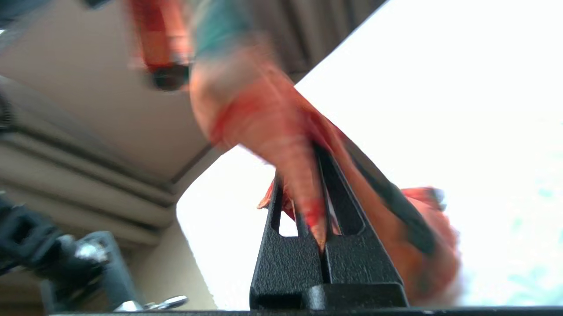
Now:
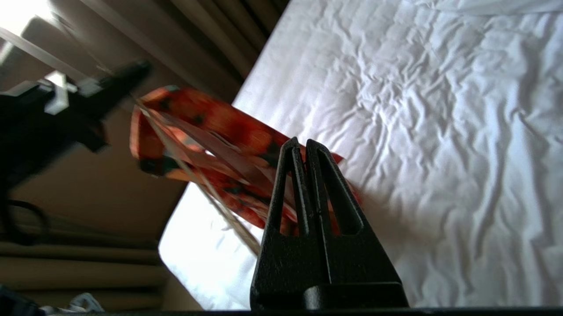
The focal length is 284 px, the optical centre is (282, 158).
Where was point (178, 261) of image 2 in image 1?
[197, 224]
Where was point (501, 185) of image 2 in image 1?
out of view
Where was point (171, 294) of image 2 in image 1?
[170, 239]
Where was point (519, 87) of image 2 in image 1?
out of view
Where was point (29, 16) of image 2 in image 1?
out of view
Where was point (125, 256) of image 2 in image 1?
[139, 189]
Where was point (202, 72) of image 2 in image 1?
[270, 32]
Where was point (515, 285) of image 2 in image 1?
out of view
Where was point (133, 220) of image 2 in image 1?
[156, 157]
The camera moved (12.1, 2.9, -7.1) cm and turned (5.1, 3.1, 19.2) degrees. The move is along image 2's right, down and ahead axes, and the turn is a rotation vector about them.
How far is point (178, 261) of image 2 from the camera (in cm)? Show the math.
In image 1: (197, 224)
Lens distortion: small
Without the rotation = (197, 224) rotated by (-5.1, -3.1, -19.2) degrees = (210, 280)
Parallax in x = 210 − 178 = 32 px
Pixels from centre = 210 − 282 = -72 px
Depth = (focal length × move right − pixels from centre × move ahead) ÷ parallax = (284 × 12.1 − (-72) × (-7.1)) ÷ 32 = (3436.4 − 511.2) ÷ 32 = 2925.2 ÷ 32 = 91.4 cm
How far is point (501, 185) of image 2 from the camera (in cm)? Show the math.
In image 1: out of view, so can't triangulate
Depth ≈ 55.2 cm
